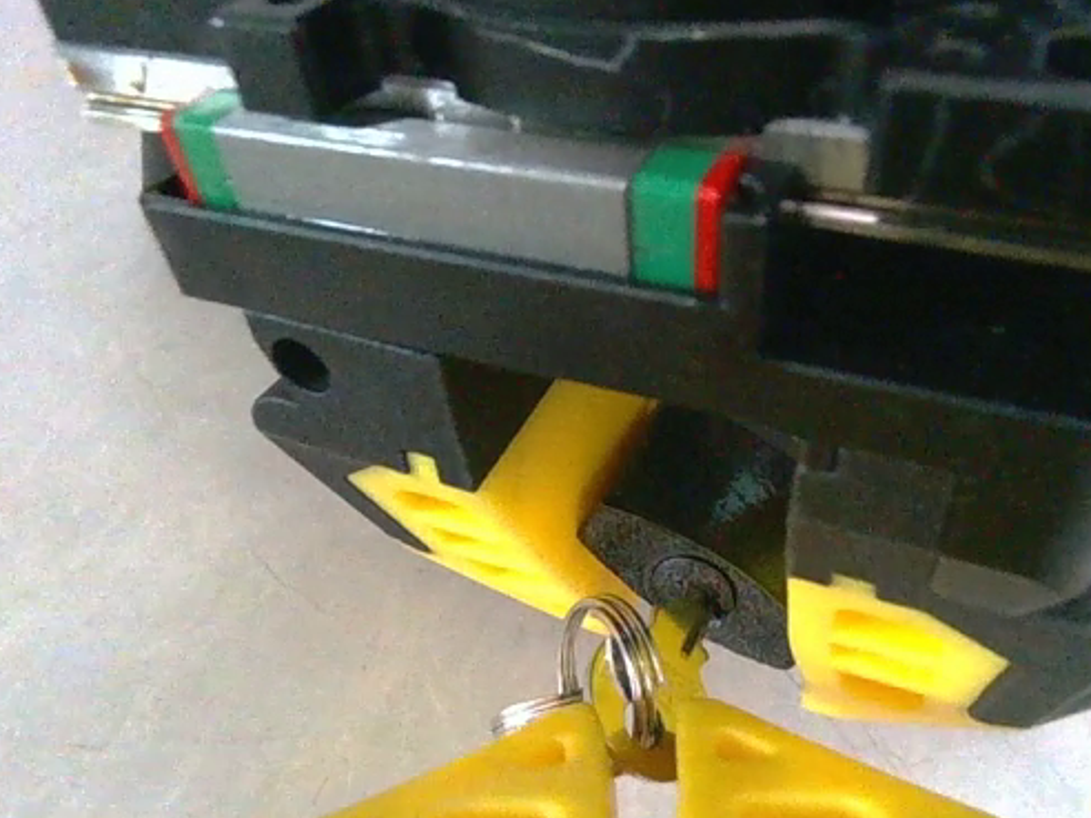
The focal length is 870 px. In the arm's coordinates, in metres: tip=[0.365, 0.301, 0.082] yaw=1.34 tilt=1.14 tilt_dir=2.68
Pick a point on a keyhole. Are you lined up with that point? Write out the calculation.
Keyhole: at (699, 588)
Where the gripper would land if it went straight down: (644, 752)
Error right in the image ≈ 0.003 m
Error up in the image ≈ 0.016 m
Image right, in the arm's axes = (cos(yaw), sin(yaw)) = (cos(1.34), sin(1.34)) = (0.229, 0.973)
Image up, in the arm's axes = (-sin(yaw), cos(yaw)) = (-0.973, 0.229)
Move = error right · image right + error up · image up = 0.003 · (0.229, 0.973) + 0.016 · (-0.973, 0.229) = (-0.015, 0.007) m
Goal = tip + move = (0.365, 0.301) + (-0.015, 0.007) = (0.350, 0.308) m
Distance to move = √((-0.015)² + 0.007²) = 0.017 m
Lined up (within 0.02 m)? 0.017 < 0.02, so yes
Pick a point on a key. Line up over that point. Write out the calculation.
Key: at (686, 635)
Where the gripper would land if it went straight down: (644, 752)
Error right in the image ≈ 0.004 m
Error up in the image ≈ 0.013 m
Image right, in the arm's axes = (cos(yaw), sin(yaw)) = (cos(1.34), sin(1.34)) = (0.229, 0.973)
Image up, in the arm's axes = (-sin(yaw), cos(yaw)) = (-0.973, 0.229)
Move = error right · image right + error up · image up = 0.004 · (0.229, 0.973) + 0.013 · (-0.973, 0.229) = (-0.012, 0.007) m
Goal = tip + move = (0.365, 0.301) + (-0.012, 0.007) = (0.353, 0.308) m
Distance to move = √((-0.012)² + 0.007²) = 0.014 m
Lined up before moving (within 0.02 m)? 0.014 < 0.02, so yes
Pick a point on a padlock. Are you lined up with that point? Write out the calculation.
Padlock: at (706, 515)
Where the gripper would land if it went straight down: (644, 752)
Error right in the image ≈ 0.001 m
Error up in the image ≈ 0.023 m
Image right, in the arm's axes = (cos(yaw), sin(yaw)) = (cos(1.34), sin(1.34)) = (0.229, 0.973)
Image up, in the arm's axes = (-sin(yaw), cos(yaw)) = (-0.973, 0.229)
Move = error right · image right + error up · image up = 0.001 · (0.229, 0.973) + 0.023 · (-0.973, 0.229) = (-0.022, 0.006) m
Goal = tip + move = (0.365, 0.301) + (-0.022, 0.006) = (0.343, 0.307) m
Distance to move = √((-0.022)² + 0.006²) = 0.023 m
Lined up (within 0.02 m)? 0.023 ≥ 0.02, so no
